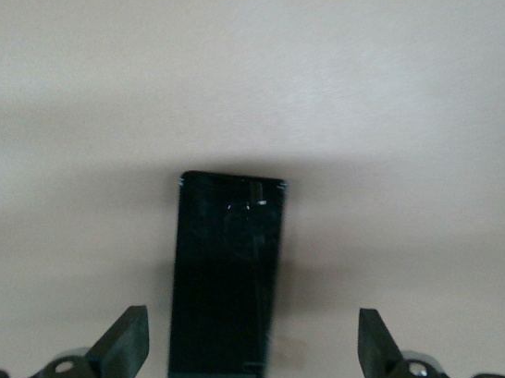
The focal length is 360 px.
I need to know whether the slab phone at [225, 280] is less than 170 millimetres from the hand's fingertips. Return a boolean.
true
